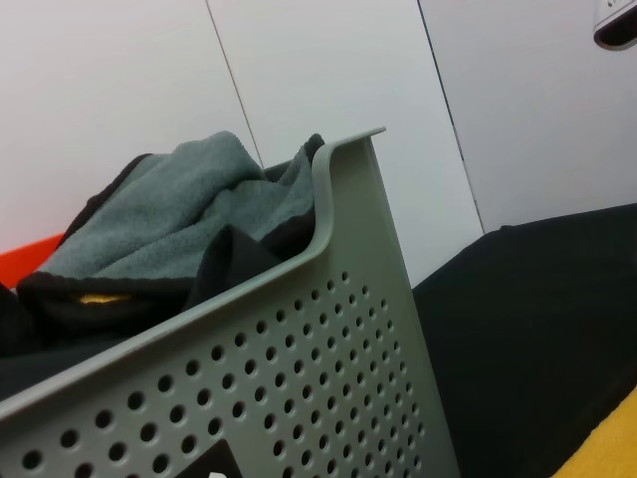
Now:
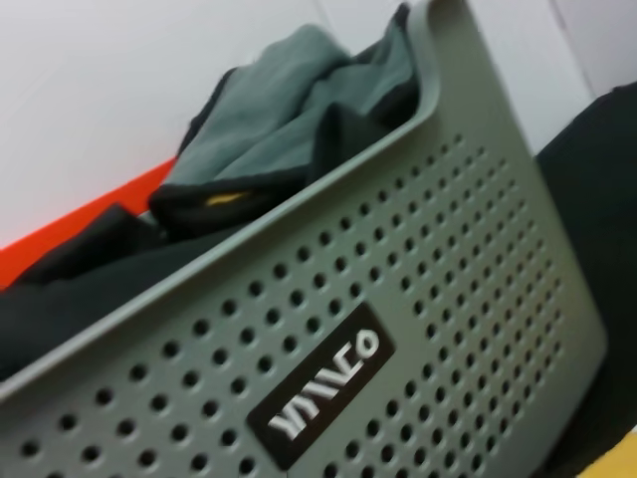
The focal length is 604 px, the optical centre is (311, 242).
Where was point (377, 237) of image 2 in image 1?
[248, 370]
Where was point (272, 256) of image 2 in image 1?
[130, 383]
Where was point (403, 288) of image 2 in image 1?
[266, 426]
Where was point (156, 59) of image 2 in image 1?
[67, 129]
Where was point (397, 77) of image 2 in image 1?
[297, 206]
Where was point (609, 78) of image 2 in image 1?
[499, 217]
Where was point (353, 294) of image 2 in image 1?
[212, 430]
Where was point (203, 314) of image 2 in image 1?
[38, 444]
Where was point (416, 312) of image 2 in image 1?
[275, 453]
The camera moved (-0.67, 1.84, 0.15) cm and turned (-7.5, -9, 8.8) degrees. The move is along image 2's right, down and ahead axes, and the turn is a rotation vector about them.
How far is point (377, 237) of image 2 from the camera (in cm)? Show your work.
In image 1: (248, 370)
Lens distortion: small
Corrected for the turn = (248, 370) rotated by (7.5, 9, -8.8) degrees = (357, 290)
Disparity in y = 290 - 237 = 53 px
Pixels from centre = 290 - 242 = 48 px
Depth = (focal length · move down - pixels from centre · move ahead) / disparity = (604 · 1.84 - 48 · 0.15) / 53 = (1111.36 - 7.2) / 53 = 1104.16 / 53 = 20.8 cm
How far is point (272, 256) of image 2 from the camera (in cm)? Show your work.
In image 1: (130, 383)
Lens distortion: small
Corrected for the turn = (130, 383) rotated by (7.5, 9, -8.8) degrees = (249, 316)
Disparity in y = 316 - 256 = 60 px
Pixels from centre = 316 - 242 = 74 px
Depth = (focal length · move down - pixels from centre · move ahead) / disparity = (604 · 1.84 - 74 · 0.15) / 60 = (1111.36 - 11.1) / 60 = 1100.26 / 60 = 18.3 cm
